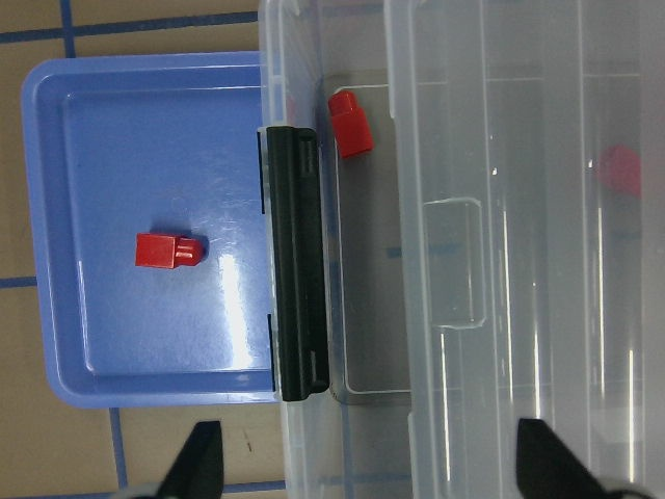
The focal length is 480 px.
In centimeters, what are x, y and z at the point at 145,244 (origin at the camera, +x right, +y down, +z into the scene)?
(-17.9, -0.4, 45.2)

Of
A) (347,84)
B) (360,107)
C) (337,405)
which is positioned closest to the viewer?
(360,107)

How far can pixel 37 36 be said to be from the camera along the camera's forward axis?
0.468 metres

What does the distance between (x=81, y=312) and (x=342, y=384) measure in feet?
0.904

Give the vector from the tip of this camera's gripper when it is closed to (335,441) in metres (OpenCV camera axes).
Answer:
(-0.014, 0.140, 0.337)

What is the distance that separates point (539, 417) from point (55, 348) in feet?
1.461

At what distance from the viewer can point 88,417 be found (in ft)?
1.641

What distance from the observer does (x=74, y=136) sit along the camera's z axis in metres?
0.473

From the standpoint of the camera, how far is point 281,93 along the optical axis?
0.304m

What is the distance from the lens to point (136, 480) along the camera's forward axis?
0.507 meters

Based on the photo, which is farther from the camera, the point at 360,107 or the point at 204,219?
the point at 204,219

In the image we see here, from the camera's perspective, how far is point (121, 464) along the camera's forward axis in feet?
1.657

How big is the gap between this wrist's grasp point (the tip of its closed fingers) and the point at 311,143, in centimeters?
20.1

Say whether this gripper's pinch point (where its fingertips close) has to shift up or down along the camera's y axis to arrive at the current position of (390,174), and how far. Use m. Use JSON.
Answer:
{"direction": "up", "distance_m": 0.132}

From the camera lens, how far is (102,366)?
19.50 inches

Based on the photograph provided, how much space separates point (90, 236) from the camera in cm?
48.2

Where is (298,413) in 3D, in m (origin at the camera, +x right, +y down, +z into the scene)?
(-0.025, 0.109, 0.321)

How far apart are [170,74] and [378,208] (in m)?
0.234

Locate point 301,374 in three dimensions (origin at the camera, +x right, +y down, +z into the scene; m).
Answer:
(-0.023, 0.083, 0.316)

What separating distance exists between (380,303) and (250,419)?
182 mm

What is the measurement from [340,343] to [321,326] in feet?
0.568

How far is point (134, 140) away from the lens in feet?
1.552

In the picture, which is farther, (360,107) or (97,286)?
(97,286)

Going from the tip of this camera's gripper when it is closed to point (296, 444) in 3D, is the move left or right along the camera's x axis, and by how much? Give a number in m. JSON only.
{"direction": "left", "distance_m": 0.039}

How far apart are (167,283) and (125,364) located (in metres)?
0.097

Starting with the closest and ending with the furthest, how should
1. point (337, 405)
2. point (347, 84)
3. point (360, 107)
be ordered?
point (360, 107) → point (347, 84) → point (337, 405)

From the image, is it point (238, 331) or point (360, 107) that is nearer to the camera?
point (360, 107)
